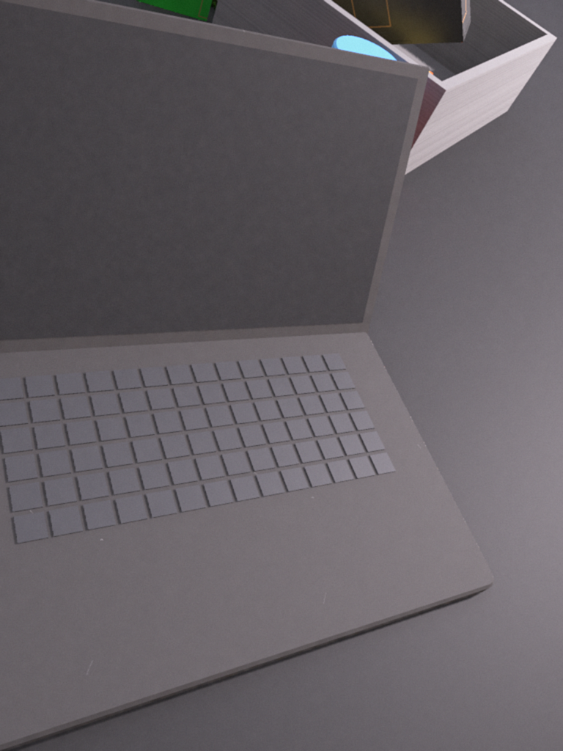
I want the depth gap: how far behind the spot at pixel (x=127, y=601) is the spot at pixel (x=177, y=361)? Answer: 11.3 centimeters.
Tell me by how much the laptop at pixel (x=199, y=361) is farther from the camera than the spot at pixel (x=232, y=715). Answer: 12.5 centimeters.
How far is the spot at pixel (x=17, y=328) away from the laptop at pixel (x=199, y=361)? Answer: 12.6 centimeters.
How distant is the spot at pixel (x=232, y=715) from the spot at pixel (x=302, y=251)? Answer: 31.7 centimeters.
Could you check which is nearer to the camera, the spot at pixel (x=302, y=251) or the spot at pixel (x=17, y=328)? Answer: The spot at pixel (x=17, y=328).
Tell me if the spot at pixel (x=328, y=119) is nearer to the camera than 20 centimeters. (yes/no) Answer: No.
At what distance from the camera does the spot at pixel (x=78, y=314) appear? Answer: 43.2 centimeters.
